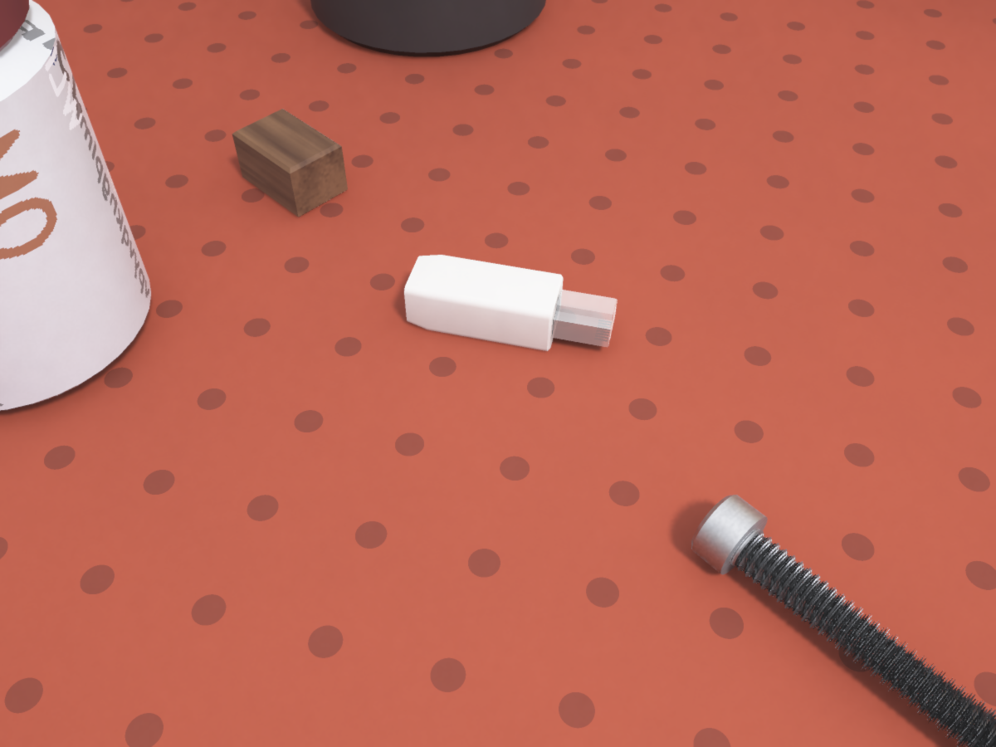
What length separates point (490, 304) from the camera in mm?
232

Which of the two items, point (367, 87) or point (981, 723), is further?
point (367, 87)

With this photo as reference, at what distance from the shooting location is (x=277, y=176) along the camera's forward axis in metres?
0.27

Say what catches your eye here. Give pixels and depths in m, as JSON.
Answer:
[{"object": "bolt", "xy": [817, 604], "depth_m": 0.182}, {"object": "plug", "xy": [504, 304], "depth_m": 0.232}]

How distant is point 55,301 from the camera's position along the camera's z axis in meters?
0.21

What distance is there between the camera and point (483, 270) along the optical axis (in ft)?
0.79

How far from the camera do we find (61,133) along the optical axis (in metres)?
0.19

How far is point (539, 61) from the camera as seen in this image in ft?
1.11

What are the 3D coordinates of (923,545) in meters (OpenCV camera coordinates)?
(0.094, 0.038, 0.203)

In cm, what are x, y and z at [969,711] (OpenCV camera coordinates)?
(8.6, 6.2, 16.7)

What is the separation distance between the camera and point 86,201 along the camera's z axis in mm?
205

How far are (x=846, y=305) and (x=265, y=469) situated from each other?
162 millimetres

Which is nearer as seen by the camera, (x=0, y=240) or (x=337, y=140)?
(x=0, y=240)

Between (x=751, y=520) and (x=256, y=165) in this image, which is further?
(x=256, y=165)

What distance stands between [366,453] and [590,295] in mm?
72

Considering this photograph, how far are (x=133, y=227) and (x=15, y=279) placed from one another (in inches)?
3.18

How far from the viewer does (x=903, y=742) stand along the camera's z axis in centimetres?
17.4

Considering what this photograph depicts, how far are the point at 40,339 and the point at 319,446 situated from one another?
68 mm
